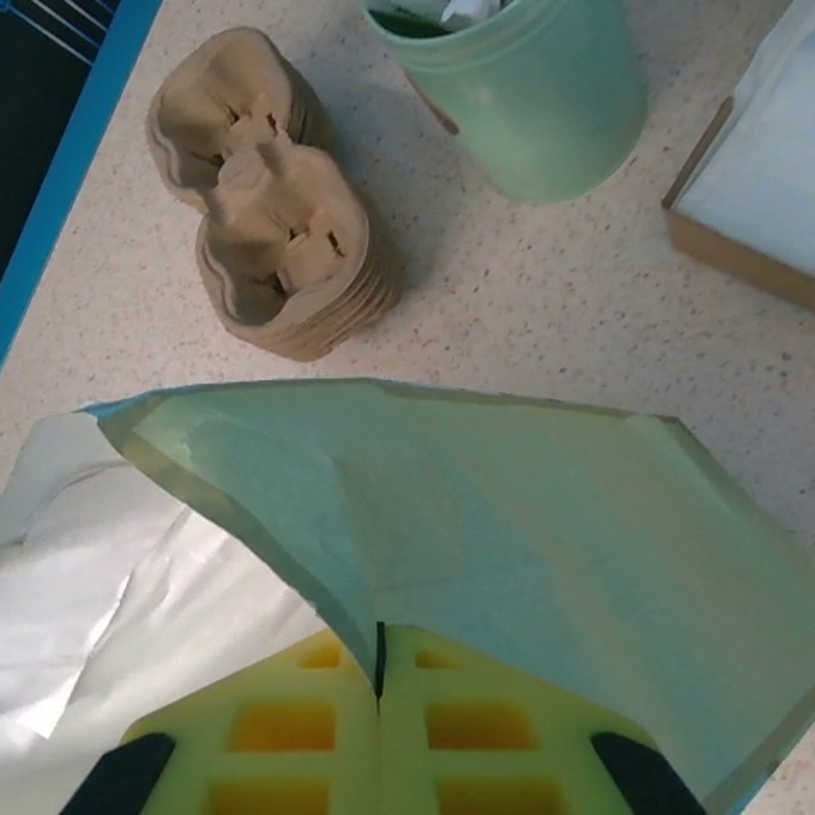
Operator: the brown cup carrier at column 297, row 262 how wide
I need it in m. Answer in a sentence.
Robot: The real width of the brown cup carrier at column 297, row 262 is roughly 0.106 metres.
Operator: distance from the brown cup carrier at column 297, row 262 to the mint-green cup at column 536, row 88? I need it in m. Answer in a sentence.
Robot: Measured point to point, the brown cup carrier at column 297, row 262 and the mint-green cup at column 536, row 88 are 0.179 metres apart.
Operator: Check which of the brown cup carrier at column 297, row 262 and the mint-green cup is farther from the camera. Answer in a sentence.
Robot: Of the brown cup carrier at column 297, row 262 and the mint-green cup, the more distant from the viewpoint is the brown cup carrier.
